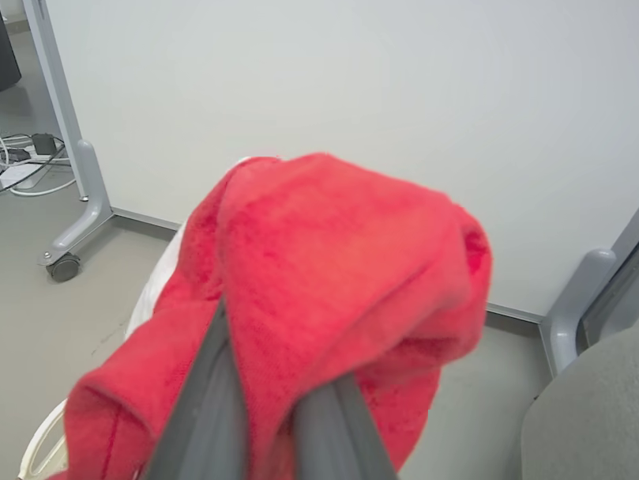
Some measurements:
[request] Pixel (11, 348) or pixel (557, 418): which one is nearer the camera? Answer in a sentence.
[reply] Between pixel (11, 348) and pixel (557, 418), the one more in the foreground is pixel (557, 418).
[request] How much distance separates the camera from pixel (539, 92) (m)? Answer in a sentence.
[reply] The distance between the camera and pixel (539, 92) comes out to 0.514 metres.
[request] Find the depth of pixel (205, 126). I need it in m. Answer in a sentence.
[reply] The camera sees pixel (205, 126) at a depth of 0.662 metres.
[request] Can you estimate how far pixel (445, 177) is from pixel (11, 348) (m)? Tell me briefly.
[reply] Straight-line distance, pixel (11, 348) to pixel (445, 177): 0.801 metres.
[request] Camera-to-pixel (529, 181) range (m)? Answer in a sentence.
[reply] Pixel (529, 181) appears at a camera distance of 0.586 metres.
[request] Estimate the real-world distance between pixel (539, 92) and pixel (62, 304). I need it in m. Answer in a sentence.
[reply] The distance from pixel (539, 92) to pixel (62, 304) is 0.880 metres.
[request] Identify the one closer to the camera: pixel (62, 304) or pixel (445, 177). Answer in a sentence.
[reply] Between pixel (62, 304) and pixel (445, 177), the one more in the foreground is pixel (445, 177).
